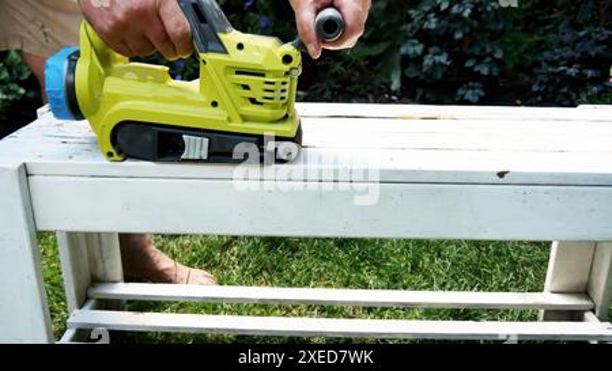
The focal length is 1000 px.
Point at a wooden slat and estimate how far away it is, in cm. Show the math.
Location: (336, 296)
Opposite edges: (87, 292), (589, 301)
Size in pixels = √((589 − 87)² + (301 − 292)²) = 502 px
Actual size ≈ 81.6 cm
Distance = focal length × actual size ÷ size in pixels = 1000 × 81.6 ÷ 502 = 162.5 cm
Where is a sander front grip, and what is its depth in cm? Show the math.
Location: (325, 27)
Opposite edges: (298, 48), (342, 14)
Size in pixels = √((342 − 298)² + (48 − 14)²) = 56 px
Actual size ≈ 6.9 cm
Distance = focal length × actual size ÷ size in pixels = 1000 × 6.9 ÷ 56 = 123.2 cm
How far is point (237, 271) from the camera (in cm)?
184.3
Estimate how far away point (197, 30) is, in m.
1.29
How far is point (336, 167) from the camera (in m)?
1.32
